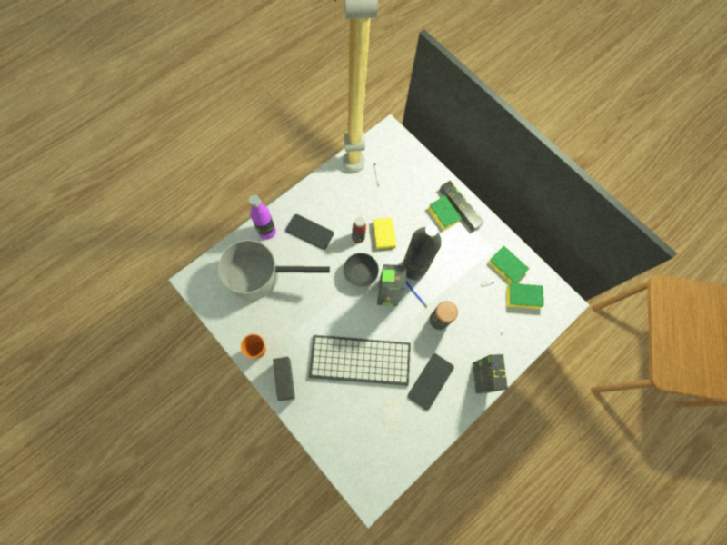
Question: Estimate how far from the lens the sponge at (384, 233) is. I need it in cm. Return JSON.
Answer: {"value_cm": 152}

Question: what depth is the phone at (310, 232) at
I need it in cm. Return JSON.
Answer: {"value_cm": 153}

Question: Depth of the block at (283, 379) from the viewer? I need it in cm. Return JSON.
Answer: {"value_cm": 132}

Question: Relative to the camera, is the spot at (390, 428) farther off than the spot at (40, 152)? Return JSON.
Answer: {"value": false}

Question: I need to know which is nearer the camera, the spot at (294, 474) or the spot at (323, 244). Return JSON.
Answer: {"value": "spot at (323, 244)"}

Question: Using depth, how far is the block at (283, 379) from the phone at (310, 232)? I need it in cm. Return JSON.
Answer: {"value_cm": 49}

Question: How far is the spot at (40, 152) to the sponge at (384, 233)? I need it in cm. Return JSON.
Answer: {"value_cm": 195}

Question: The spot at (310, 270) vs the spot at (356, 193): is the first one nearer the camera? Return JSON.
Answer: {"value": true}

